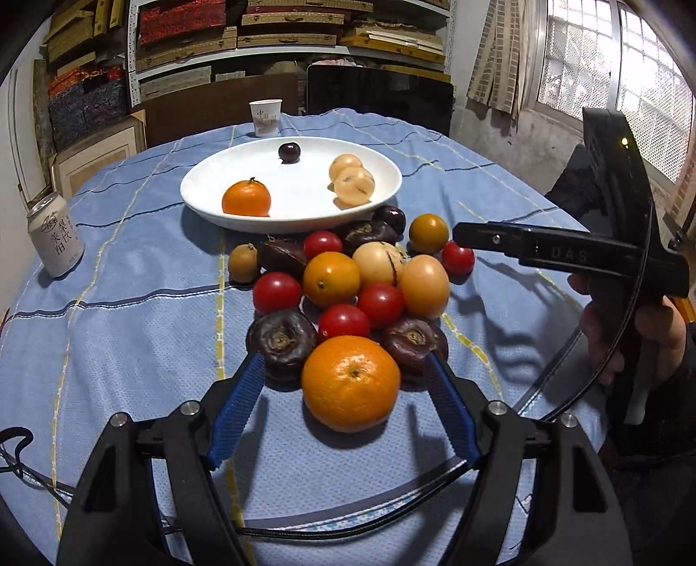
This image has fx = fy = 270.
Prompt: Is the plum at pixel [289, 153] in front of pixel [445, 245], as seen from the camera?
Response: no

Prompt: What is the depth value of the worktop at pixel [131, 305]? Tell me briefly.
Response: Estimated at 6.6in.

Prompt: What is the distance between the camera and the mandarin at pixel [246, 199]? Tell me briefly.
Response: Maybe 8.3in.

